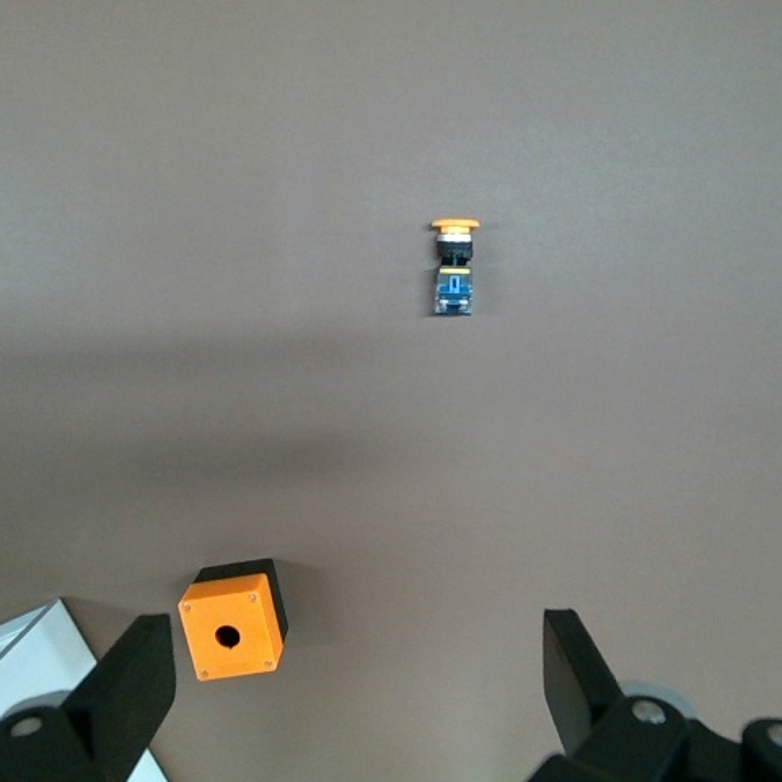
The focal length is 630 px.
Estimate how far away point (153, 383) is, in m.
0.56
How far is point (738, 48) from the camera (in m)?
0.50
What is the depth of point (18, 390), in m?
0.56
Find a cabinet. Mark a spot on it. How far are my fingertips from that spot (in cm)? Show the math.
Where the fingertips would meet: at (358, 623), depth ≈ 16.4 cm
Cabinet: at (228, 619), depth ≈ 53.9 cm
Forward = object depth − fingertip depth = 53.9 − 16.4 = 37.5 cm
Right of the fingertips ≈ -13.6 cm
Down from the fingertips ≈ 13.5 cm
Total distance = √(forward² + right² + down²) = √(37.5² + (-13.6)² + 13.5²) = 42.1 cm
